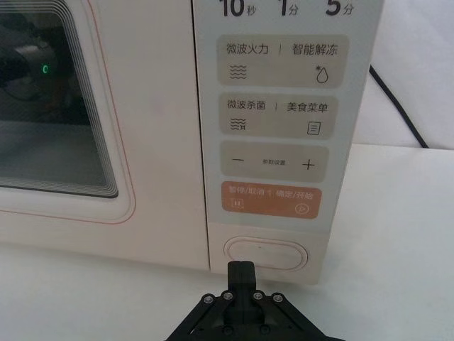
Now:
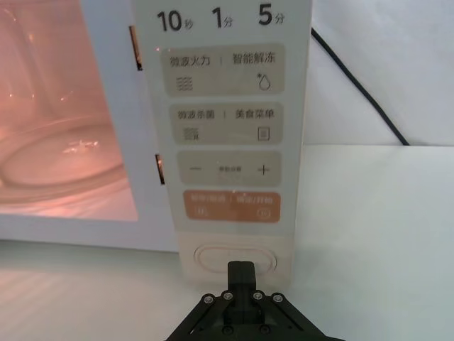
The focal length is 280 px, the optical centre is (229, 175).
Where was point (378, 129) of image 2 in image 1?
[398, 130]
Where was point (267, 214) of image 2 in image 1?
[305, 210]
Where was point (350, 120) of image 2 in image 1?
[370, 120]
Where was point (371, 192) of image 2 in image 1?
[391, 193]
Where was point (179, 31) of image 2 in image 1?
[240, 17]
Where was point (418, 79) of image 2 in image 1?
[444, 82]
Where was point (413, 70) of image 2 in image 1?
[441, 72]
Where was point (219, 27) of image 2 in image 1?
[283, 15]
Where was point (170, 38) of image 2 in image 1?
[230, 23]
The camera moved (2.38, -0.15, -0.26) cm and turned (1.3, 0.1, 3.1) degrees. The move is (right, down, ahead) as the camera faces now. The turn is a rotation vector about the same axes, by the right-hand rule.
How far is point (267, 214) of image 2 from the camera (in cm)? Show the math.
Match in image 1: (305, 210)
Lens distortion: small
Without the rotation = (305, 210) rotated by (-1.3, -0.1, -3.1) degrees = (307, 212)
Parallax in x = 307 − 267 = 40 px
Pixels from centre = 307 − 229 = 78 px
Depth = (focal length × move right − pixels from centre × move ahead) ÷ parallax = (280 × 2.38 − 78 × (-0.26)) ÷ 40 = (666.4 − (-20.28)) ÷ 40 = 686.68 ÷ 40 = 17.2 cm
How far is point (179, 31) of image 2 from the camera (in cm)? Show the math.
Match in image 1: (240, 17)
Lens distortion: small
Without the rotation = (240, 17) rotated by (-1.3, -0.1, -3.1) degrees = (231, 25)
Parallax in x = 231 − 179 = 52 px
Pixels from centre = 231 − 229 = 2 px
Depth = (focal length × move right − pixels from centre × move ahead) ÷ parallax = (280 × 2.38 − 2 × (-0.26)) ÷ 52 = (666.4 − (-0.52)) ÷ 52 = 666.92 ÷ 52 = 12.8 cm
